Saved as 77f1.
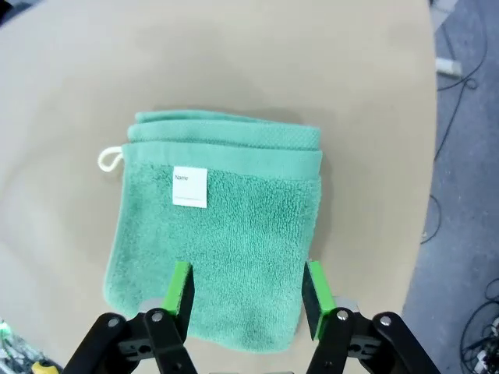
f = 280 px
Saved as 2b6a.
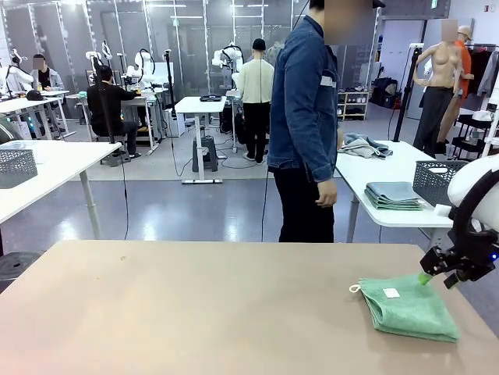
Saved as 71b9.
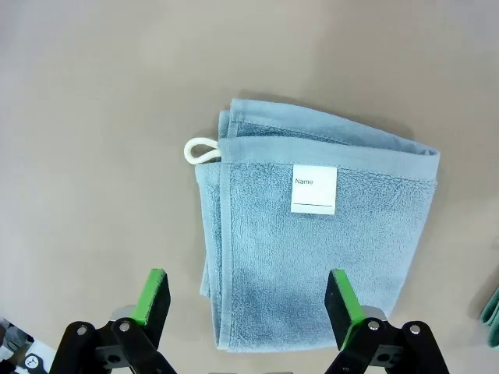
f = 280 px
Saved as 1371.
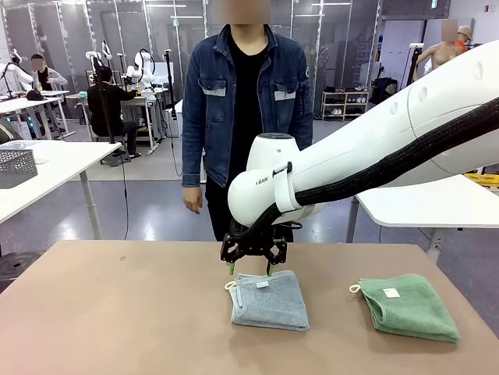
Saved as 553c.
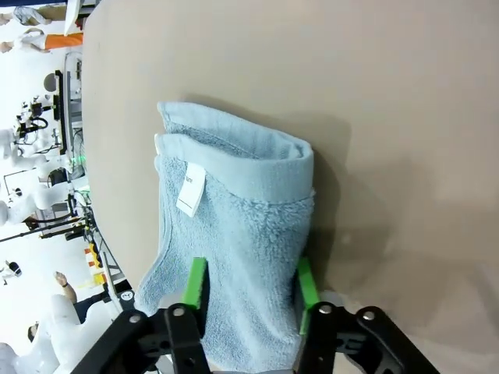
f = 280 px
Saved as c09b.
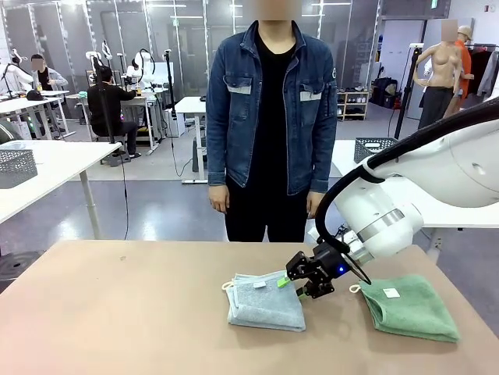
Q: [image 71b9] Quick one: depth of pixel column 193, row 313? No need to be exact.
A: 267 mm
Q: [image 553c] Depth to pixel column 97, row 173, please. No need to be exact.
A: 601 mm
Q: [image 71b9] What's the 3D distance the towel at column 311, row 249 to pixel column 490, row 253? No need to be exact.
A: 202 mm
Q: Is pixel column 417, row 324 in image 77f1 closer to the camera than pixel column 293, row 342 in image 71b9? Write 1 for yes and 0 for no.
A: 0
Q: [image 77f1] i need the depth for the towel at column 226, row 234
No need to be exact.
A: 210 mm
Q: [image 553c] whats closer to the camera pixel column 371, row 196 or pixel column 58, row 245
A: pixel column 371, row 196
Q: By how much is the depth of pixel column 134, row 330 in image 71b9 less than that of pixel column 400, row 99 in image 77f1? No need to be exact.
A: 108 mm
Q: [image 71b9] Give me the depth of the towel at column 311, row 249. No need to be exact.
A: 216 mm
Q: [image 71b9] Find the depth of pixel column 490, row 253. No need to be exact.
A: 212 mm
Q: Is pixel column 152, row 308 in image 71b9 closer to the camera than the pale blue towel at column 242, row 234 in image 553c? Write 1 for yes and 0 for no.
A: 1
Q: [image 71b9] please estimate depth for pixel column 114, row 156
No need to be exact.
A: 226 mm
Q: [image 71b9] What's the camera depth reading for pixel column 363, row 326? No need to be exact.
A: 81 mm
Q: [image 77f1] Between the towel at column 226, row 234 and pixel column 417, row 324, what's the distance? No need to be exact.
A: 1272 mm
